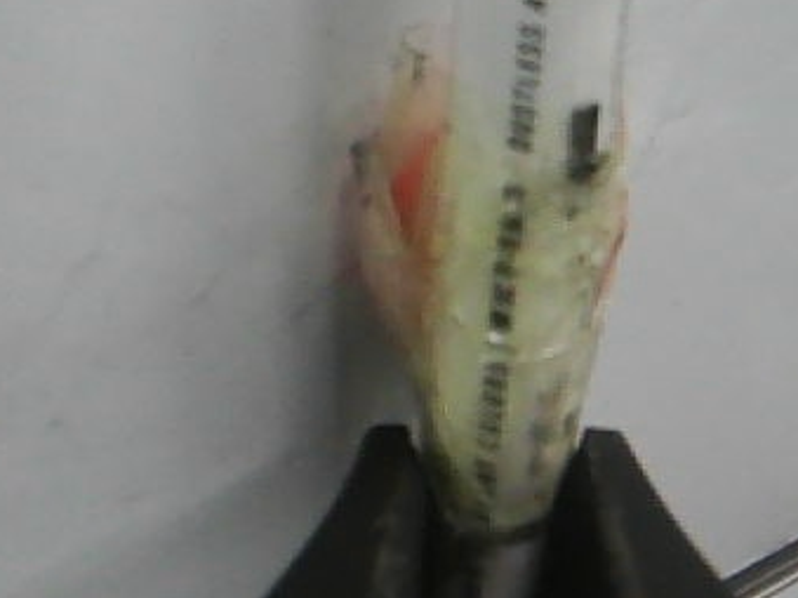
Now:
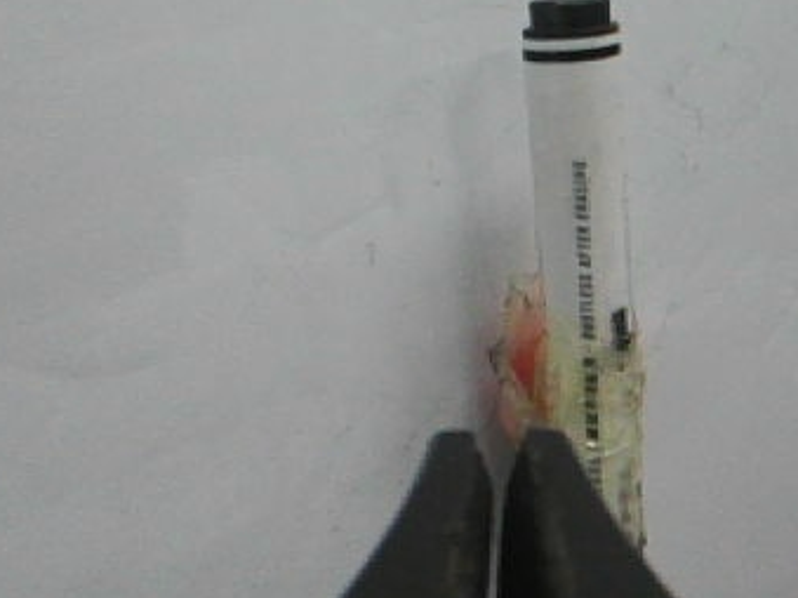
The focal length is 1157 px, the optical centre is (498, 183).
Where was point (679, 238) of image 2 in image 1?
[688, 0]
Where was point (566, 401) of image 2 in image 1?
[463, 255]
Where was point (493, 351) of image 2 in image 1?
[359, 150]
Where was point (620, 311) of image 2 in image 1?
[588, 110]
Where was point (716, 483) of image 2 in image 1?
[669, 377]
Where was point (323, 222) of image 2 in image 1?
out of view
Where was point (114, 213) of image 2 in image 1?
out of view
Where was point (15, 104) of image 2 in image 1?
out of view
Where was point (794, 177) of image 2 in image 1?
out of view
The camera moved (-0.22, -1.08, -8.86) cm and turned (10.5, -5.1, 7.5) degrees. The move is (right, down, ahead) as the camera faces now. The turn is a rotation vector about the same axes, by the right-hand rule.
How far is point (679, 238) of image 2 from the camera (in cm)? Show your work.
In image 1: (688, 0)
Lens distortion: small
Corrected for the turn = (688, 0) rotated by (-10.5, 5.1, -7.5) degrees = (780, 182)
Shift in x = 780 - 679 = 101 px
Pixels from centre = 780 - 498 = 282 px
Depth = (focal length * move right - pixels from centre * move ahead) / shift = (1157 * (-0.22) - 282 * (-8.86)) / 101 = (-254.54 - (-2498.52)) / 101 = 2243.98 / 101 = 22.2 cm
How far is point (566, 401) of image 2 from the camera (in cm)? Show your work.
In image 1: (463, 255)
Lens distortion: small
Corrected for the turn = (463, 255) rotated by (-10.5, 5.1, -7.5) degrees = (591, 470)
Shift in y = 470 - 401 = 69 px
Pixels from centre = 470 - 183 = 287 px
Depth = (focal length * move down - pixels from centre * move ahead) / shift = (1157 * (-1.08) - 287 * (-8.86)) / 69 = (-1249.56 - (-2542.82)) / 69 = 1293.26 / 69 = 18.7 cm
